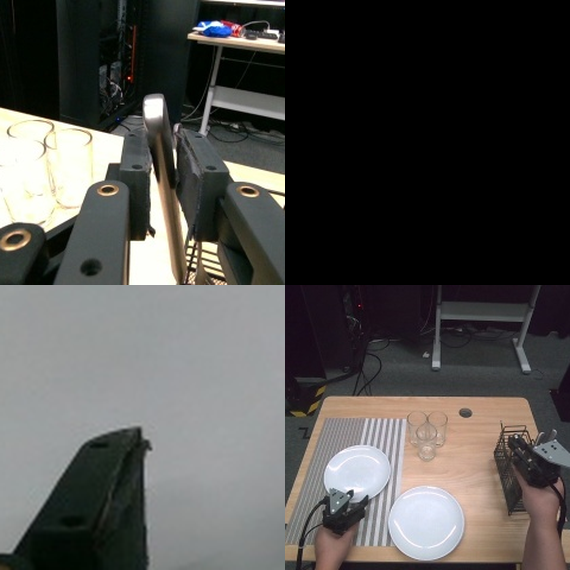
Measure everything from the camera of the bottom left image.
Depth to pixel (175, 541), please. I need it in metres.
Looks like 0.160m.

Which of pixel (128, 340) and pixel (264, 457) is the camera farther from?
The farther one is pixel (128, 340).

Given 0.5m, is pixel (164, 286) nearer the camera than that? Answer yes or no.
yes

What's the z-distance of pixel (134, 351) from the camera, in metres?
It's about 0.217m away.

What's the camera's distance to pixel (164, 318), in metres?
It's roughly 0.231m from the lens.

does pixel (85, 316) exceed 0.6m in distance from the camera
Answer yes or no.
no

How distant is pixel (85, 316) from pixel (134, 351), in metres?
I'd say 0.026m.

